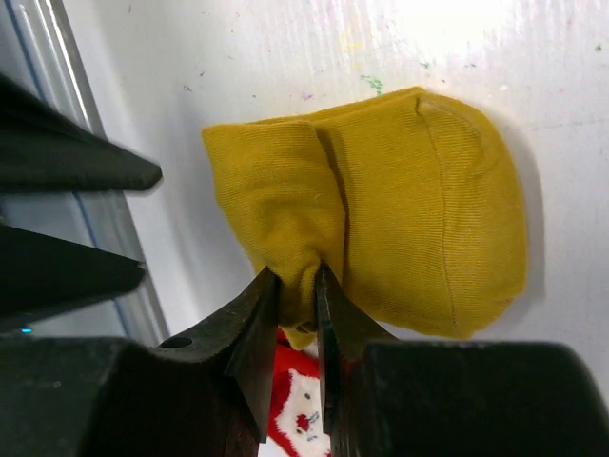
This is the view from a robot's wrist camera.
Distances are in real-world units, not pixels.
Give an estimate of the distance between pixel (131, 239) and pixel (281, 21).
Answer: 21.2 cm.
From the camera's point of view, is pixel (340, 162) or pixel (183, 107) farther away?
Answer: Pixel (183, 107).
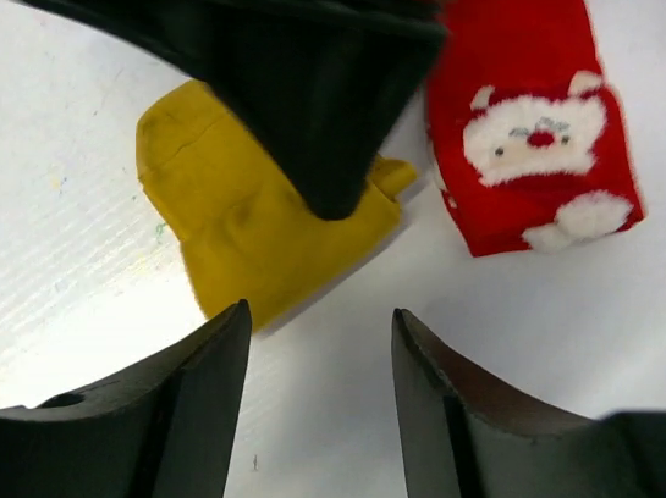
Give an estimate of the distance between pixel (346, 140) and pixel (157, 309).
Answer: 11.3 cm.
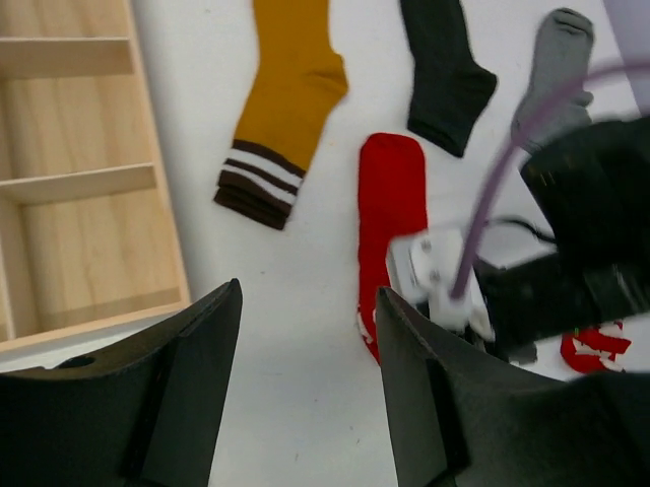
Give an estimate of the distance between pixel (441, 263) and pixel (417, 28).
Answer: 36.7 cm.
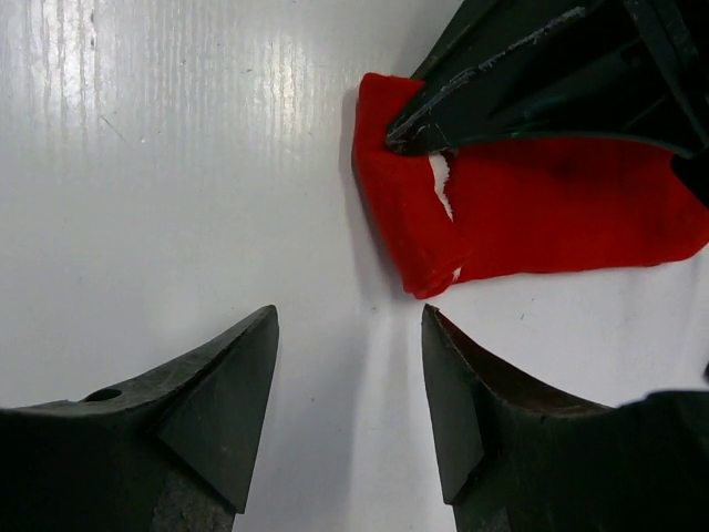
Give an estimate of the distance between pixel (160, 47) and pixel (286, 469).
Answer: 16.5 cm.
